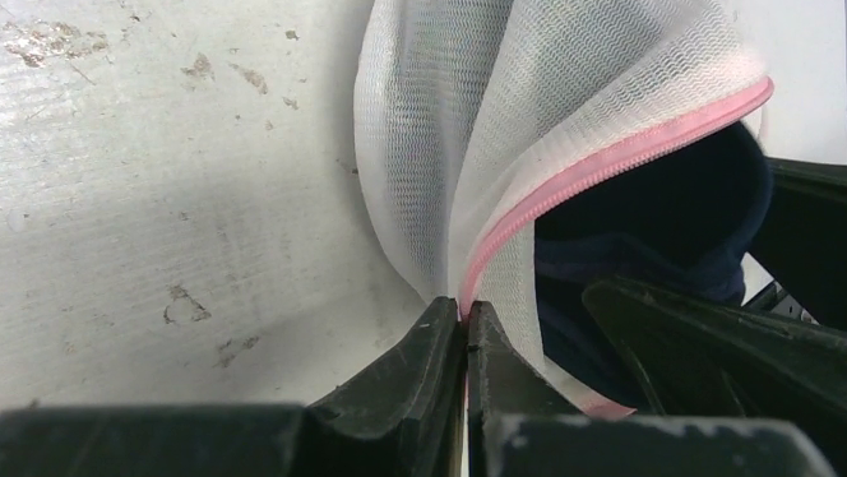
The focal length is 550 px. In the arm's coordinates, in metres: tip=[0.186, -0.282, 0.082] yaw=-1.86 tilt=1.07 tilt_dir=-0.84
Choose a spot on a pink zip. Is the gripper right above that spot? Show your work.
Pink zip: pixel (623, 158)
Where the gripper would land: (339, 287)
Error right in the picture ≈ 0.012 m
Error up in the picture ≈ 0.038 m
Picture right, in the arm's axes = (cos(yaw), sin(yaw)) = (cos(-1.86), sin(-1.86)) = (-0.285, -0.958)
Picture up, in the arm's axes = (-sin(yaw), cos(yaw)) = (0.958, -0.285)
Move = error right × picture right + error up × picture up = 0.012 × (-0.285, -0.958) + 0.038 × (0.958, -0.285) = (0.033, -0.022) m
Goal = tip + move = (0.186, -0.282) + (0.033, -0.022) = (0.219, -0.304) m
Distance to move = √(0.033² + (-0.022)²) = 0.040 m
Lined up (within 0.02 m)? 0.040 ≥ 0.02, so no
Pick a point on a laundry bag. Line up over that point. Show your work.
Laundry bag: pixel (509, 50)
Where the gripper would land: (339, 287)
Error right in the picture ≈ 0.010 m
Error up in the picture ≈ 0.070 m
Picture right, in the arm's axes = (cos(yaw), sin(yaw)) = (cos(-1.86), sin(-1.86)) = (-0.285, -0.958)
Picture up, in the arm's axes = (-sin(yaw), cos(yaw)) = (0.958, -0.285)
Move = error right × picture right + error up × picture up = 0.010 × (-0.285, -0.958) + 0.070 × (0.958, -0.285) = (0.064, -0.030) m
Goal = tip + move = (0.186, -0.282) + (0.064, -0.030) = (0.250, -0.312) m
Distance to move = √(0.064² + (-0.030)²) = 0.071 m
Lined up to begin with (within 0.02 m)? 0.071 ≥ 0.02, so no
